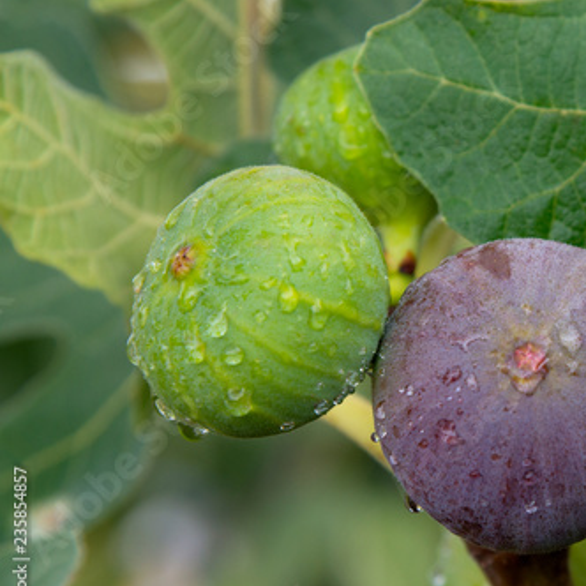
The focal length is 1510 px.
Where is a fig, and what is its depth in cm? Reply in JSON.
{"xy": [523, 394], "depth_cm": 22.9}
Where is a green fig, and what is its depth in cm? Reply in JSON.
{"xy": [260, 304], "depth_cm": 23.3}
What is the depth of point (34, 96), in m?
0.33
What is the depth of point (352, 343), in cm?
23.9
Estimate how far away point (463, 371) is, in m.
0.23
